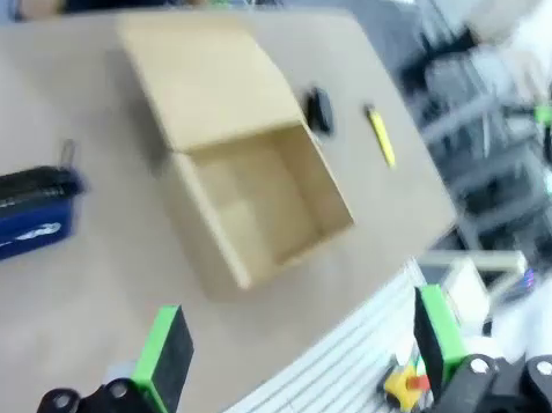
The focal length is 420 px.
<question>Roughly how long would you say the box is?
A: 12 centimetres B: 7 centimetres C: 42 centimetres D: 23 centimetres</question>
<answer>C</answer>
<question>How far does the camera sit from the navy pouch?
A: 59 centimetres B: 33 centimetres</question>
<answer>B</answer>
